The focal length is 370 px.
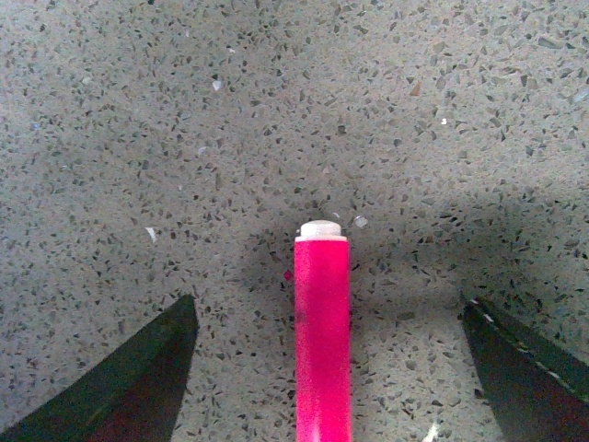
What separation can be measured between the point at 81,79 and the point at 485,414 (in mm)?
171

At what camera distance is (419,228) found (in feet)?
0.347

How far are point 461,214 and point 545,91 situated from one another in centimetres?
4.2

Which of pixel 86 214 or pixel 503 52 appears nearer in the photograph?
pixel 503 52

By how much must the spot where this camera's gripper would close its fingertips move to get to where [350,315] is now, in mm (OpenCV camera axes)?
(8, 4, 7)

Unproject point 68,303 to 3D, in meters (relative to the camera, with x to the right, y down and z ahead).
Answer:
(-0.079, 0.027, 0.127)

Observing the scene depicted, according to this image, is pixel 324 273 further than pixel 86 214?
No

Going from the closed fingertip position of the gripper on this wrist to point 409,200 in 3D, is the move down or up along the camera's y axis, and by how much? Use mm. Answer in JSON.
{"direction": "up", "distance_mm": 30}

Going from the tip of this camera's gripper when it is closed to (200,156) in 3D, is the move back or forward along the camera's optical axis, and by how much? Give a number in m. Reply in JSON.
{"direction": "forward", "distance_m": 0.021}

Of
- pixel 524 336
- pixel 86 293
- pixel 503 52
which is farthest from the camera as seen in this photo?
pixel 86 293

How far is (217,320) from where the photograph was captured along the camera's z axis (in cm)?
11.5

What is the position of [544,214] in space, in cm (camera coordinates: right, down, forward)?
(6.8, -0.3, 9.9)

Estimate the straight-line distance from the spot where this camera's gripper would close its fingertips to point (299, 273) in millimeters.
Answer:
12

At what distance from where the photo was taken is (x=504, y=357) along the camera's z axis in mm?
84

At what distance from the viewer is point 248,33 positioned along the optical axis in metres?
0.122

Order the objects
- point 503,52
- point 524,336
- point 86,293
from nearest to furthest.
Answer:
point 524,336 → point 503,52 → point 86,293

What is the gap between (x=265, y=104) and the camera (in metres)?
0.118

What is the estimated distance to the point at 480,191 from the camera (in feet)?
0.339

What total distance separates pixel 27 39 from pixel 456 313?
182 millimetres

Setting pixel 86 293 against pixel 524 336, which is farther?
pixel 86 293

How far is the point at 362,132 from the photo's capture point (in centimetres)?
11.1

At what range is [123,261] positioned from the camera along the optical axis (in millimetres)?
124

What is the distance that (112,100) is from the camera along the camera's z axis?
13.0cm

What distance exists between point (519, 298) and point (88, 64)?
0.162 metres

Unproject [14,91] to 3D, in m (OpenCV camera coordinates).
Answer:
(-0.108, -0.052, 0.140)

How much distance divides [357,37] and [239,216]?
0.067 metres
